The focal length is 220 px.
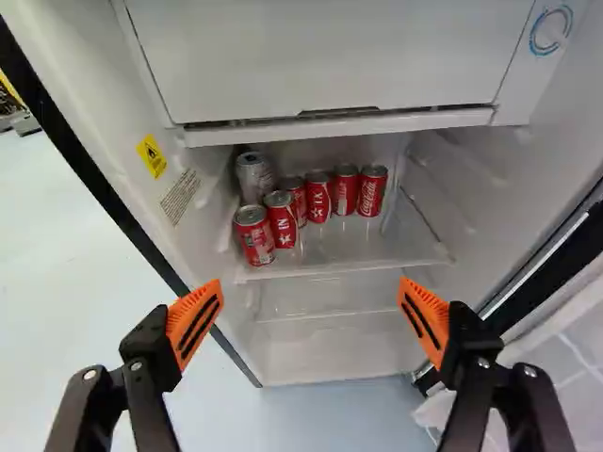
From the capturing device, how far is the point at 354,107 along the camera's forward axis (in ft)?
0.76

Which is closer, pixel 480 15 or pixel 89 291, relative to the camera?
pixel 480 15

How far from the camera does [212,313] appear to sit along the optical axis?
0.544ft

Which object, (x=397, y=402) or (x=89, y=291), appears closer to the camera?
(x=397, y=402)

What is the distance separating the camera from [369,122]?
242 millimetres

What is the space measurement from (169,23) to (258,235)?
10.13 inches

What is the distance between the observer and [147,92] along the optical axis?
0.20m

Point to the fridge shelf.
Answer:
[344, 266]

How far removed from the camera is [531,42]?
0.19m

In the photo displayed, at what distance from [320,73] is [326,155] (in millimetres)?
349

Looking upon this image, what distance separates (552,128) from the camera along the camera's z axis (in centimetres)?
22.2

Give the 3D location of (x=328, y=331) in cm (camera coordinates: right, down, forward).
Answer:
(5.3, 29.1, 68.3)

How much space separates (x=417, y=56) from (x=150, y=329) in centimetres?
28.7

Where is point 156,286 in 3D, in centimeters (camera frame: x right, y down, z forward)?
(-59.2, 19.3, 85.7)

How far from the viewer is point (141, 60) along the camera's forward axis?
0.598 ft

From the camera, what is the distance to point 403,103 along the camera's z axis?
0.23 meters

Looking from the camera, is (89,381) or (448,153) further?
(448,153)

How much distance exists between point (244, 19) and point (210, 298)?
8.45 inches
